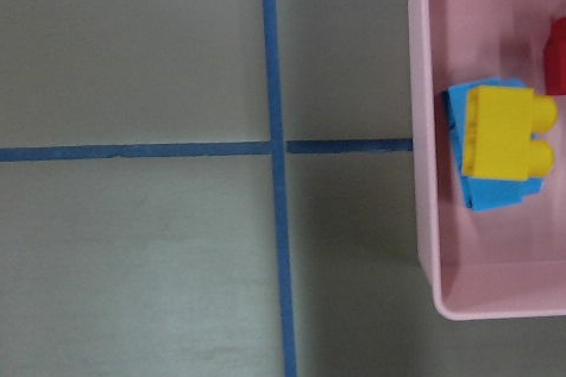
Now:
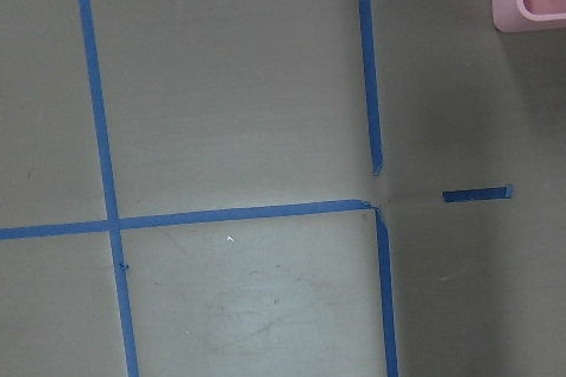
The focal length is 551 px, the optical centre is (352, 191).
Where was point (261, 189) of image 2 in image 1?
out of view
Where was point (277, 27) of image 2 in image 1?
[186, 253]
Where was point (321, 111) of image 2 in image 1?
[232, 341]
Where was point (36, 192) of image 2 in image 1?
out of view
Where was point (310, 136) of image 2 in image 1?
[219, 367]
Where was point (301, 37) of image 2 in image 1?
[212, 264]
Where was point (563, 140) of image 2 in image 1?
out of view
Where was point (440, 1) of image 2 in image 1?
[364, 233]
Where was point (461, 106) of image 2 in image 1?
[384, 341]
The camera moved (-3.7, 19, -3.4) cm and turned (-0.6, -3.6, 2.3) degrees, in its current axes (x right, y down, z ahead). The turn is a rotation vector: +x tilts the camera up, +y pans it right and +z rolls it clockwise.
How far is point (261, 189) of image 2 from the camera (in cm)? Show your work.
Same point in image 1: out of view, so can't triangulate
Depth ≈ 49.3 cm
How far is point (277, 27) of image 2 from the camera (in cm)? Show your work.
Same point in image 1: (186, 253)
Lens distortion: small
With the camera's turn undone = (186, 253) rotated by (0.6, 3.6, -2.3) degrees = (226, 252)
Parallax in y = 252 − 27 = 225 px
Pixels from centre = 252 − 191 = 61 px
Depth = (focal length × move down − pixels from centre × move ahead) ÷ parallax = (551 × 19 − 61 × (-3.4)) ÷ 225 = (10469 − (-207.4)) ÷ 225 = 10676.4 ÷ 225 = 47.5 cm
